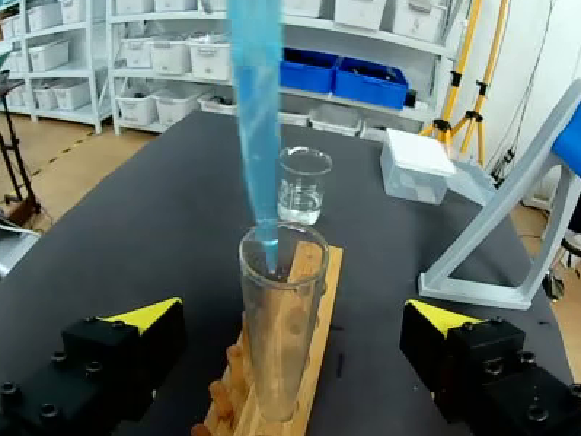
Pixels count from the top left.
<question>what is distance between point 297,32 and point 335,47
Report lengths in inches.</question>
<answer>11.8 in.</answer>
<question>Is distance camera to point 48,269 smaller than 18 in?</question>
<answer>Yes.</answer>
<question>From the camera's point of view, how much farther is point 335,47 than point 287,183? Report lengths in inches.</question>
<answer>63.1 in.</answer>
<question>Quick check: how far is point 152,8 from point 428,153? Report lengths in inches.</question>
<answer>84.9 in.</answer>
